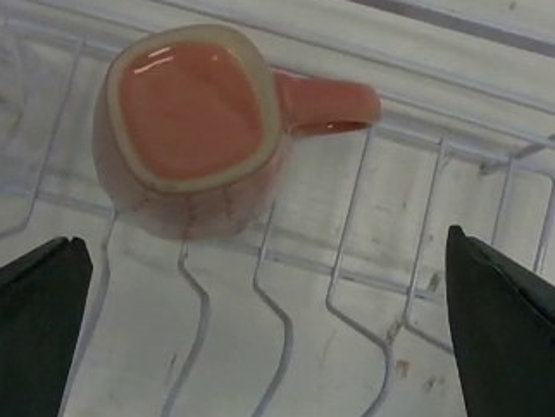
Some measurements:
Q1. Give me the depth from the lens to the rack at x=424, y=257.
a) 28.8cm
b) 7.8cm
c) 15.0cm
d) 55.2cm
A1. a

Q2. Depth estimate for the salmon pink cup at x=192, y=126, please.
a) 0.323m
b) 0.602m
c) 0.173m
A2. c

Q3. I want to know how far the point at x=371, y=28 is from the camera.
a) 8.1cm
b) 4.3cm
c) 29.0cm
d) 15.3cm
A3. c

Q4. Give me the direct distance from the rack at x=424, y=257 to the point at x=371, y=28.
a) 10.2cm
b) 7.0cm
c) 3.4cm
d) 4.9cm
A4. a

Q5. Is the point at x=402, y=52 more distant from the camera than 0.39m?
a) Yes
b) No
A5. b

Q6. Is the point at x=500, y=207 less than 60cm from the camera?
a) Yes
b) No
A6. a

